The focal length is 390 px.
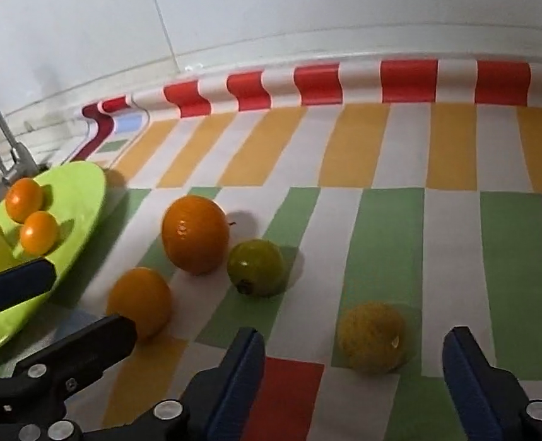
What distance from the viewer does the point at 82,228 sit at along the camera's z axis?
0.864ft

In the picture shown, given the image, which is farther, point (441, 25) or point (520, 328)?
point (441, 25)

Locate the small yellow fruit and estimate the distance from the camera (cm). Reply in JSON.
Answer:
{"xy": [371, 337], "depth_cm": 13.5}

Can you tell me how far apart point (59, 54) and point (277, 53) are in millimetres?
296

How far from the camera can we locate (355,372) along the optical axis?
0.148 metres

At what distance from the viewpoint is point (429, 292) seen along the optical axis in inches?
6.48

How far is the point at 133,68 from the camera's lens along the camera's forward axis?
0.392 metres

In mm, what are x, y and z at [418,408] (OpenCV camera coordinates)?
(53, 72, 129)

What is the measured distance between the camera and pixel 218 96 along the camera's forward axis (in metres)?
0.352

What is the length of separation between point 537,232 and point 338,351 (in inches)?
4.73

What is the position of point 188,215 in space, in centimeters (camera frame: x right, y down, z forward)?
(-4.3, -0.3, 19.9)

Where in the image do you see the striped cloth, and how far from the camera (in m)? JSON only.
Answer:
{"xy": [537, 250], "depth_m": 0.160}

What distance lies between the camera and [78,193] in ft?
1.024

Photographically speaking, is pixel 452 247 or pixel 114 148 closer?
pixel 452 247

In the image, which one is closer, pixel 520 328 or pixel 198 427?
pixel 198 427

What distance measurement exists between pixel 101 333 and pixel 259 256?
8.1 centimetres

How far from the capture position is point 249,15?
0.311m

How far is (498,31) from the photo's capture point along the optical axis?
23.9 cm

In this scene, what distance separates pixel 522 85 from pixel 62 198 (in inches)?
15.85
